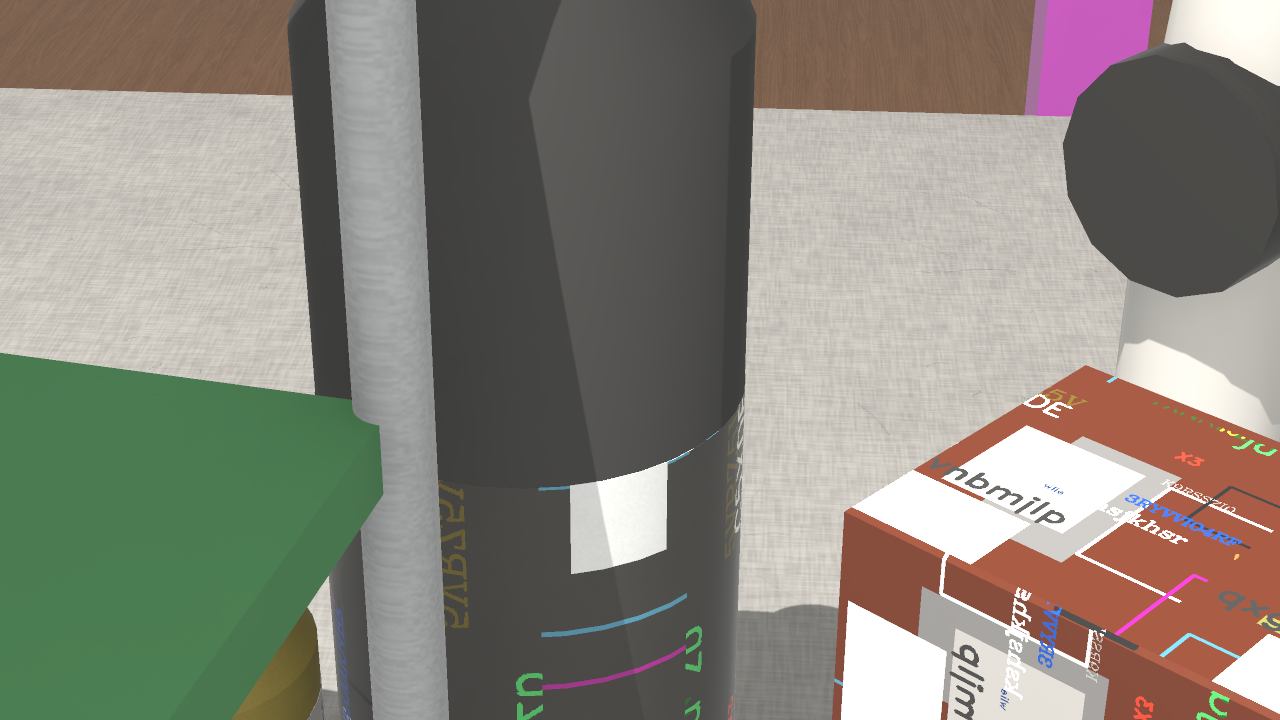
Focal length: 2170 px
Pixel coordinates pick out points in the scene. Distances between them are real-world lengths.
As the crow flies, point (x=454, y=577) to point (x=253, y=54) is 283.6 cm.
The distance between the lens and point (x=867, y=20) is 330.3 cm.
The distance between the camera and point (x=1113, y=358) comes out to 78.0 cm.
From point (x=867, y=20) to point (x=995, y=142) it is 239.3 cm.
